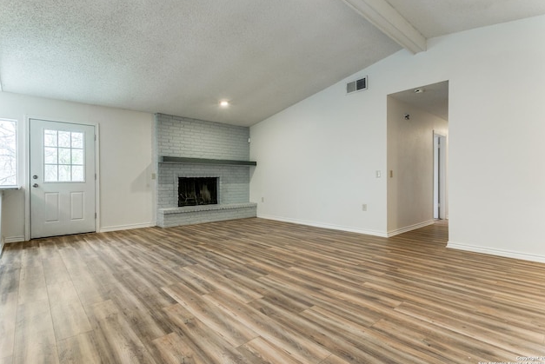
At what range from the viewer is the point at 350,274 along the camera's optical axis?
2.80m

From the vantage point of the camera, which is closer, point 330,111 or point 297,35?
point 297,35

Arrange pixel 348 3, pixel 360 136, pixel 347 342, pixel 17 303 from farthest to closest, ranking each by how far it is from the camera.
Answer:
pixel 360 136
pixel 348 3
pixel 17 303
pixel 347 342

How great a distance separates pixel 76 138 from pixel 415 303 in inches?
227

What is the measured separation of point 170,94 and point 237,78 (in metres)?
1.29

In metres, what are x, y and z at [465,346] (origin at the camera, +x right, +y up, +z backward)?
(1.11, -0.95, -1.58)

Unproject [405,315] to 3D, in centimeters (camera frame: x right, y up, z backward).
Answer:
(94, -94, -194)

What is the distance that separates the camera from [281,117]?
6470 mm

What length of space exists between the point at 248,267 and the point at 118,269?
142cm

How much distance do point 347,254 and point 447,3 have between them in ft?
10.6

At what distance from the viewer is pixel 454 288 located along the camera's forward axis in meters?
2.41

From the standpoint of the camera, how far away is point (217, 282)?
2631 mm

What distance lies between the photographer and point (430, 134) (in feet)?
18.9

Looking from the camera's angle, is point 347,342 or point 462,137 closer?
point 347,342

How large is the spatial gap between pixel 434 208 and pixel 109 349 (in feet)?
22.6

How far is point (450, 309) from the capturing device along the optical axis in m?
2.02

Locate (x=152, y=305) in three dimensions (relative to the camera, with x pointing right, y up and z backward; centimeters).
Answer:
(-94, -96, -217)

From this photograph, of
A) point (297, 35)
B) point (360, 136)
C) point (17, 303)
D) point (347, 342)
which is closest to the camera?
point (347, 342)

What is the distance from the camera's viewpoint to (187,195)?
6.40m

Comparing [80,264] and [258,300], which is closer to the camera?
[258,300]

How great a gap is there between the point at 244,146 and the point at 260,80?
8.75 feet

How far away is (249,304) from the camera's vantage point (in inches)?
85.2

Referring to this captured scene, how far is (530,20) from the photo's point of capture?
3242 millimetres
